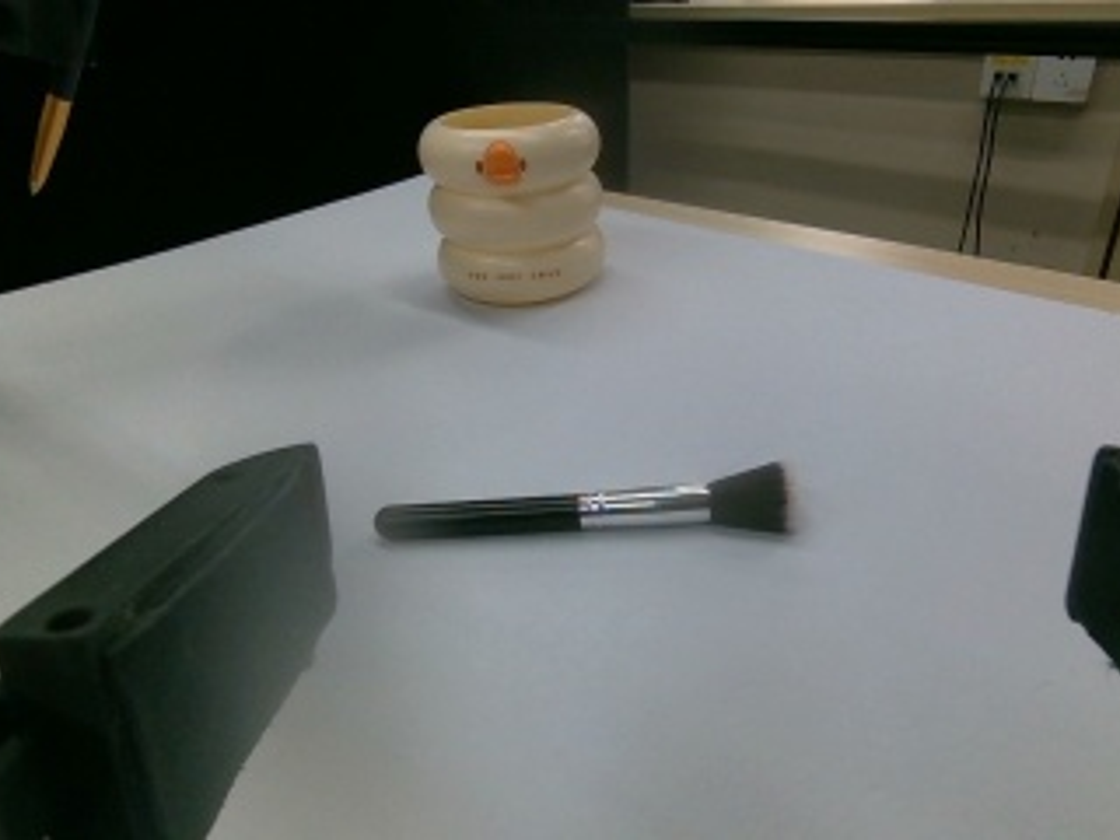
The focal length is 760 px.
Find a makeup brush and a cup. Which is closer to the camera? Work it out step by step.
Makeup brush: pixel (740, 502), depth ≈ 26.4 cm
Cup: pixel (509, 152), depth ≈ 39.3 cm
Depths: 26.4 < 39.3
Answer: makeup brush
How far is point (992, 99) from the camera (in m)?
1.331
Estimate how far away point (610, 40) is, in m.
1.423
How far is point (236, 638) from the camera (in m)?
0.069
